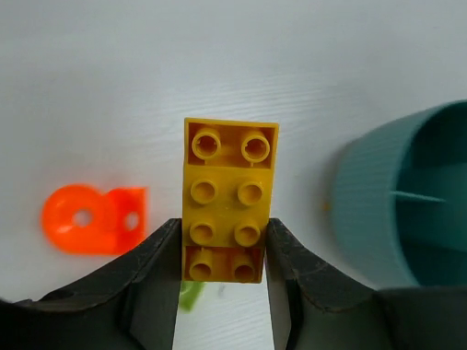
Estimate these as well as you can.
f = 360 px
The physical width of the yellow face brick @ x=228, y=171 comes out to 3.1 centimeters.
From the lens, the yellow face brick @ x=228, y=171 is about 12.6 centimeters away.
